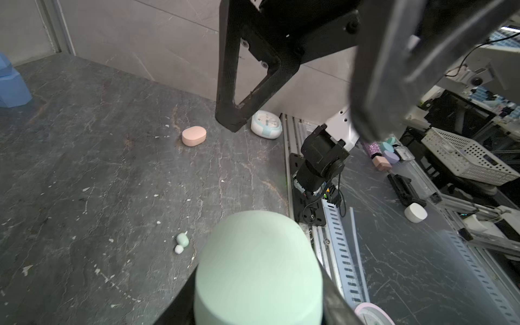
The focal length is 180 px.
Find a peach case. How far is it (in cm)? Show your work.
Pixel: (194, 136)
Edges: (181, 140), (206, 132)
Apparent size = sqrt((206 - 181)^2 + (140 - 132)^2) = 26 px
True size ≈ 6.0 cm
Depth = focal length * true size / apparent size = 180 * 6.0 / 26 = 41.5 cm
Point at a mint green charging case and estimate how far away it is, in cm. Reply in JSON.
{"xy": [259, 267], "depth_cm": 6.0}
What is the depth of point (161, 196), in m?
0.332
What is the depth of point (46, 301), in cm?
20.8
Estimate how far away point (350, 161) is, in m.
0.604
